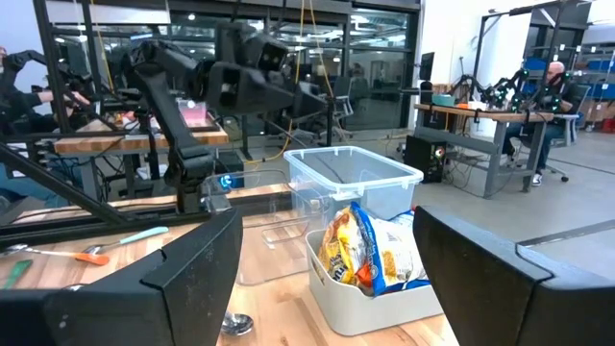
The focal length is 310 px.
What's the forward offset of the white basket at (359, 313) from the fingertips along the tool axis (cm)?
19.3 centimetres from the fingertips.
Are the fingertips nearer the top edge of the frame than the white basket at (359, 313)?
Yes.
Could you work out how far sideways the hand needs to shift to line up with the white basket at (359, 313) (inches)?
Should be 2.1 inches to the right.
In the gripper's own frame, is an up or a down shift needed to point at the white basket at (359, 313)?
The gripper should go down.
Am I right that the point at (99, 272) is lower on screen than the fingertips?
Yes.
